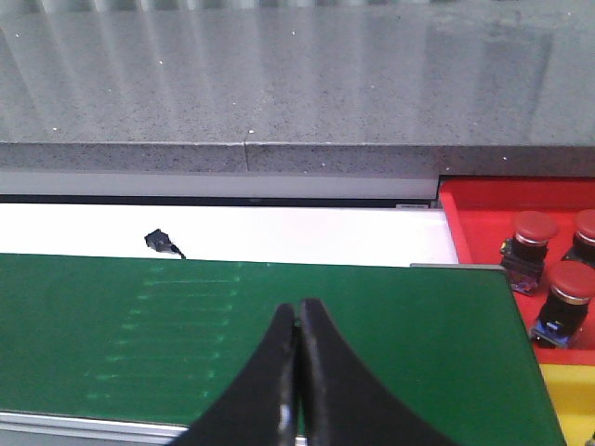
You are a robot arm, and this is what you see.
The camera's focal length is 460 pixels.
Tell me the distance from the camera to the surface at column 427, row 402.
29.0 centimeters.

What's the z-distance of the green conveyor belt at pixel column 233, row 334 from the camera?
33.8 centimeters.

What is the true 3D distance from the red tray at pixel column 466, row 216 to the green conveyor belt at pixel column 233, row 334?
32.9 centimeters.

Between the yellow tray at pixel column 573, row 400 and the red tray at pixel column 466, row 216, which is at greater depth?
The red tray.

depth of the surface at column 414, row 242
51.3 centimeters.

